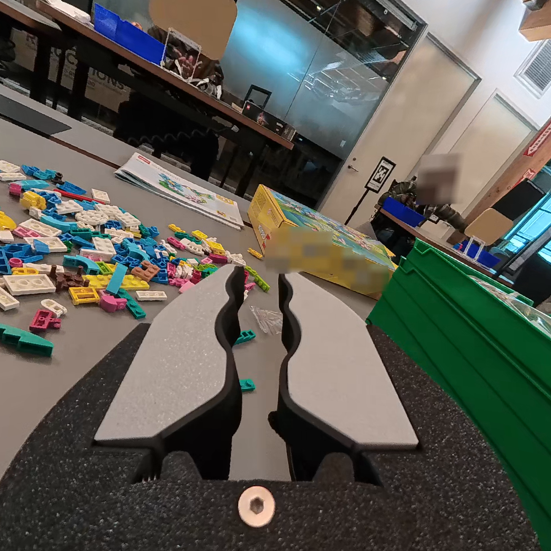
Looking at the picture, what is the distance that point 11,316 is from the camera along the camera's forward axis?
169 millimetres

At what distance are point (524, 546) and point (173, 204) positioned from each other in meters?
0.469

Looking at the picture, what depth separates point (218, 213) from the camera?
504 millimetres

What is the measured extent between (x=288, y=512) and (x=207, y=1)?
179.5 cm

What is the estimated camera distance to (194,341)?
8.5 cm

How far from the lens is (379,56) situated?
3640mm

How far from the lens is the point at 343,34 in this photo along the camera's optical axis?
11.429 feet

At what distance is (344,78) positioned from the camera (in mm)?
3679

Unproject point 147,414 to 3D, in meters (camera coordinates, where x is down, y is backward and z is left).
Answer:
(0.031, -0.064, 0.029)

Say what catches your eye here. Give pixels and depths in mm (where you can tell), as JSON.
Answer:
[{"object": "green bins", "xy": [487, 384], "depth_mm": 237}, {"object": "teal wedge", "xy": [19, 338], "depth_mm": 154}, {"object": "crumpled clear wrapper", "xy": [266, 319]}]

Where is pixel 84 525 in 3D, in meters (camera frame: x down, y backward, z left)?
(0.038, -0.043, 0.029)

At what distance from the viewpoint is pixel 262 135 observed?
1689 mm

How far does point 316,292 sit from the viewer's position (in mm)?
109

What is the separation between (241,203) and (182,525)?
0.644m

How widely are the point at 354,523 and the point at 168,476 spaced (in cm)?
3.3
